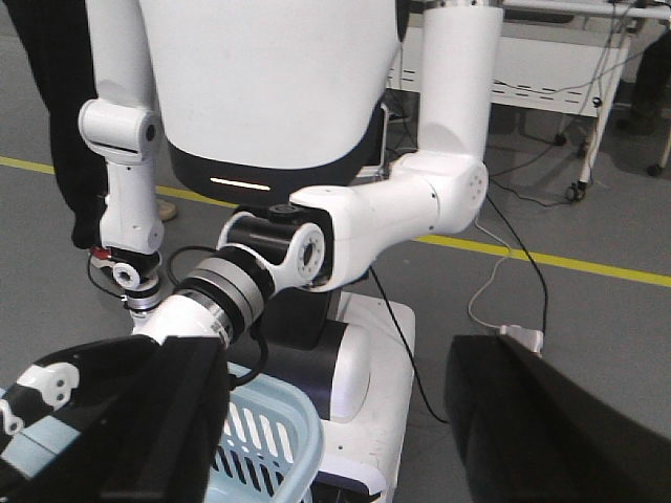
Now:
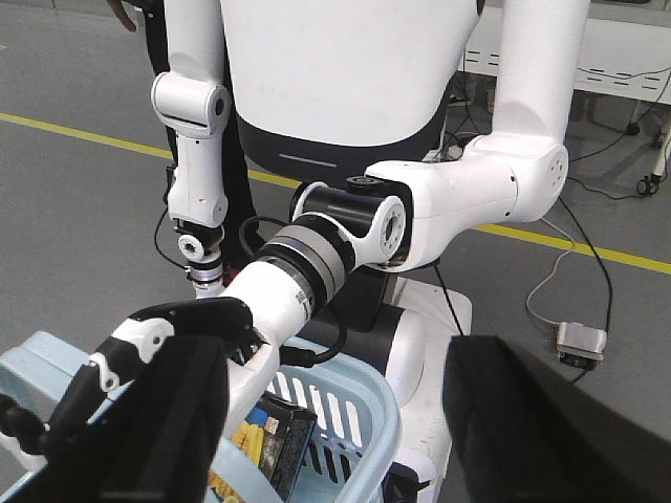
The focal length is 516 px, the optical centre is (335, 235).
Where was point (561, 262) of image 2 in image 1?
[499, 268]
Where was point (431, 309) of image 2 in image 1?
[375, 322]
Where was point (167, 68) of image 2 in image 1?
[94, 96]
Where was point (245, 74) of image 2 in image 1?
[174, 101]
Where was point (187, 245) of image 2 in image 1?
[121, 274]
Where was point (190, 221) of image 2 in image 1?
[124, 249]
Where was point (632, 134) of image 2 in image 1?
[559, 145]
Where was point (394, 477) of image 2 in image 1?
[344, 491]
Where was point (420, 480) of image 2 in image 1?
[371, 492]
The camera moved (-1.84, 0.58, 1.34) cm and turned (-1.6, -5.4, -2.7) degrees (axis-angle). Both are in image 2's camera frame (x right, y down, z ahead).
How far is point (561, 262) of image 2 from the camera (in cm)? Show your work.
Match in image 1: (499, 268)
Lens distortion: small
Without the rotation = (499, 268) rotated by (1.6, 5.4, 2.7) degrees = (553, 264)
Disparity in x = 553 - 561 = -8 px, too small to triangulate
Estimated depth ≈ 177.1 cm
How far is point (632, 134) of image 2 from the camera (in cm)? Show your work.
Match in image 1: (559, 145)
Lens distortion: small
Without the rotation = (559, 145) rotated by (1.6, 5.4, 2.7) degrees = (625, 138)
Disparity in x = 625 - 632 = -7 px, too small to triangulate
Estimated depth ≈ 249.8 cm
